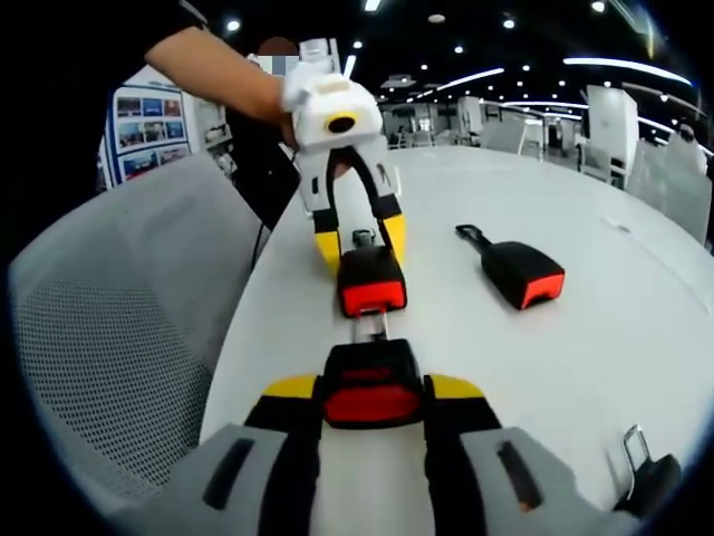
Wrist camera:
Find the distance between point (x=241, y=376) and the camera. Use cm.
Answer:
14.4
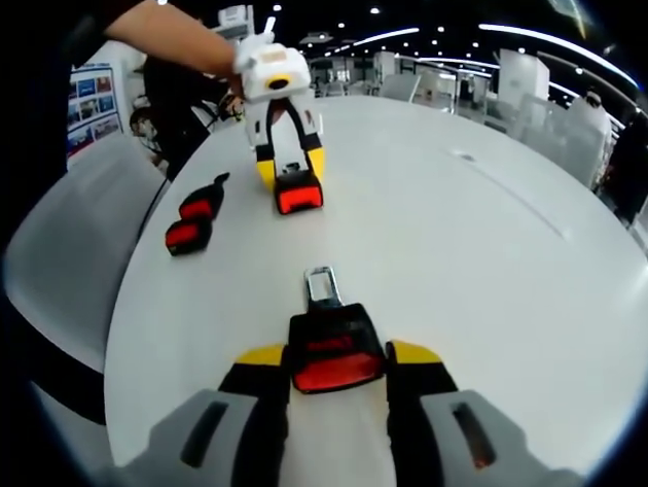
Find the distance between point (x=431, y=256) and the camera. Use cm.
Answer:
17.4
